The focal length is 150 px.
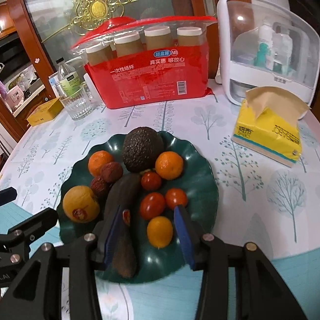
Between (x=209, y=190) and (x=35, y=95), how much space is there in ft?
5.55

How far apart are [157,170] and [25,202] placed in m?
0.33

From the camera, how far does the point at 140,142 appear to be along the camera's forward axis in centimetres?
21.0

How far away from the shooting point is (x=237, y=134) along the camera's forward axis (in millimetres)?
238

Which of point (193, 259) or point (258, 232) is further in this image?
point (258, 232)

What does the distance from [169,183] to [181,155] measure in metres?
0.05

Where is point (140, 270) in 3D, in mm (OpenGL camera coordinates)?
(-20, -127, -137)

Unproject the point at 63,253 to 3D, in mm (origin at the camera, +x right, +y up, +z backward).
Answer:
(-53, -51, -58)

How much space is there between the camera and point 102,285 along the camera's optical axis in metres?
0.14

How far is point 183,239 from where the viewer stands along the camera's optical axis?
0.278 feet

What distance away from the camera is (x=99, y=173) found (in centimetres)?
22.0

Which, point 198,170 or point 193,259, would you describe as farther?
point 198,170

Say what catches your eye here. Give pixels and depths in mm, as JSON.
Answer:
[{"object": "small kumquat", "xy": [160, 231], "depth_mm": 153}, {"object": "dark overripe banana", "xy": [124, 191], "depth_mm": 185}, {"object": "dark green wavy plate", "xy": [206, 189], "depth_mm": 188}, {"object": "sticker", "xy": [80, 214], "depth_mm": 166}, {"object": "avocado", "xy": [142, 151], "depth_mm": 209}, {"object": "yellow tissue box", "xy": [268, 130], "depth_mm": 196}]

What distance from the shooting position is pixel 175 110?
13.49 inches

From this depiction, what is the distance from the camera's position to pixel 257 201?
18.4 centimetres

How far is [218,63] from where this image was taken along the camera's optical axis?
1.331 feet

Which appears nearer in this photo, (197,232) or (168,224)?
(197,232)

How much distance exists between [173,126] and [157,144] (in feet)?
0.35
